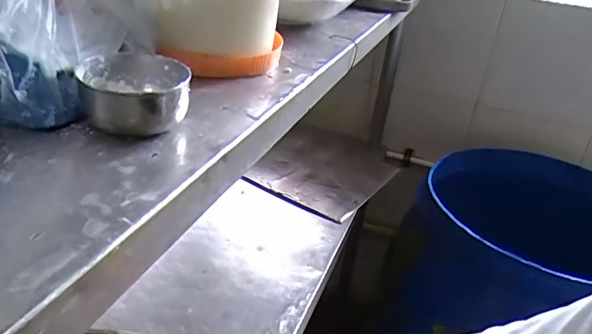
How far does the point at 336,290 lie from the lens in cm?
166.2

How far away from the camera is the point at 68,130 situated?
30.3 cm

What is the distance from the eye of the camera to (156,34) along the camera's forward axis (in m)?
0.390

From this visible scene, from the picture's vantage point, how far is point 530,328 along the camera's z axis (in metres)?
0.276

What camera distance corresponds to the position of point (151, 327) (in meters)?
0.758

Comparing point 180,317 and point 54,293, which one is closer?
point 54,293

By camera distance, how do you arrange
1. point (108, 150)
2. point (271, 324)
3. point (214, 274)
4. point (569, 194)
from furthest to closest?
point (569, 194) → point (214, 274) → point (271, 324) → point (108, 150)

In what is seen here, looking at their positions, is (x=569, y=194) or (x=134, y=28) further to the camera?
(x=569, y=194)

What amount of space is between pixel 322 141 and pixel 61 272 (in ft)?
3.527

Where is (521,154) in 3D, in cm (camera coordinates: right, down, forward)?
(52.3, -2.9, 110.1)

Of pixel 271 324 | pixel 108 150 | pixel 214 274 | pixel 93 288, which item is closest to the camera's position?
pixel 93 288

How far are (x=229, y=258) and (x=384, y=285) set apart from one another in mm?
850

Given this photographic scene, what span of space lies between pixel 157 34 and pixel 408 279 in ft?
4.434

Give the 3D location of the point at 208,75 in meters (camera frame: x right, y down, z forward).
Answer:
(-0.076, -0.080, 0.414)

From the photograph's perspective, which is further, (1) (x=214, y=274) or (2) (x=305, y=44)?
(1) (x=214, y=274)

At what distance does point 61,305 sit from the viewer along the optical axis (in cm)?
20.0

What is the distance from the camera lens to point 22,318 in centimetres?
18.3

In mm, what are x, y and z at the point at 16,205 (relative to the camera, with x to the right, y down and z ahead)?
(-140, 19, 238)

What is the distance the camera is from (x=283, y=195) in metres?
1.093

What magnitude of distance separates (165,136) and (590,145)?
132.0 centimetres

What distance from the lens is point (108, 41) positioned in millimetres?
365

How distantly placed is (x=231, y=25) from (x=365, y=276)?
130.8 cm

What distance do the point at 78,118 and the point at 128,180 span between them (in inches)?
2.90
